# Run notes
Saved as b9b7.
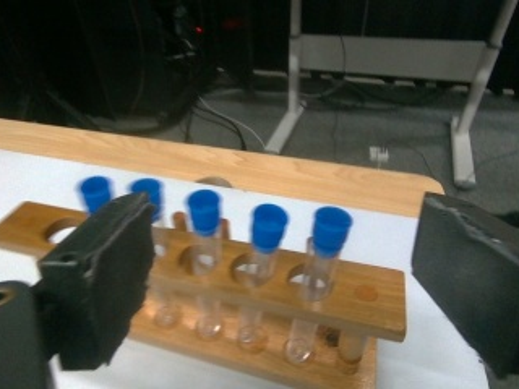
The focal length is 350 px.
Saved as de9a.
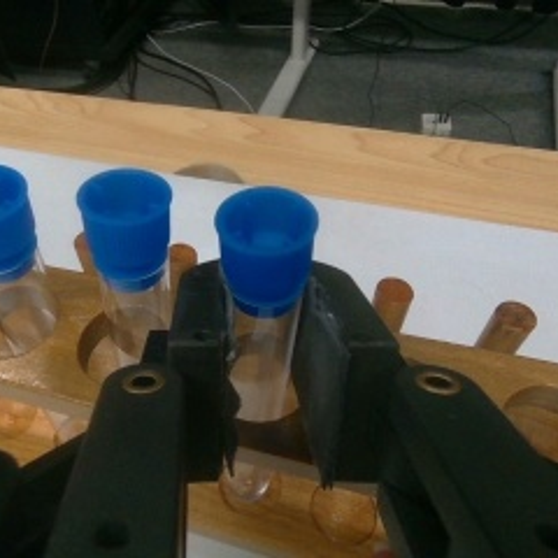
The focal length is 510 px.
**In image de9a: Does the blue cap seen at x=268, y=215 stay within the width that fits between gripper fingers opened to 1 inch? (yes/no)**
yes

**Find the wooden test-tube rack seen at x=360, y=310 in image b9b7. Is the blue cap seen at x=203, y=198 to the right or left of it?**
left

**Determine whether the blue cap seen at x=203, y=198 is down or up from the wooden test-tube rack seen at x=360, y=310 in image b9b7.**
up

